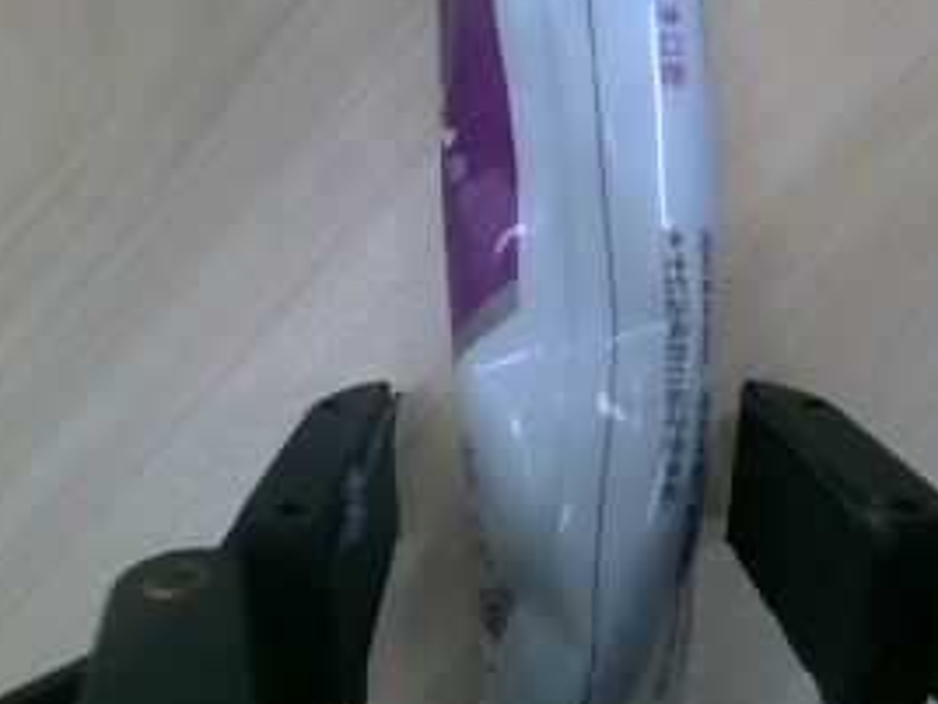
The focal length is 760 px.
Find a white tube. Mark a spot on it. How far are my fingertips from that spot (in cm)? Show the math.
Where the fingertips would meet: at (558, 442), depth ≈ 11.4 cm
White tube: at (579, 155), depth ≈ 8.8 cm
Ahead = object depth - fingertip depth = 8.8 - 11.4 = -2.6 cm
Right of the fingertips ≈ 0.0 cm
Down from the fingertips ≈ -3.5 cm
Distance = √(ahead² + right² + down²) = √((-2.6)² + 0.0² + (-3.5)²) = 4.4 cm
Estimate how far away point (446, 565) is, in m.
0.12
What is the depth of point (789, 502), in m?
0.08
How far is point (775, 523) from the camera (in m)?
0.08
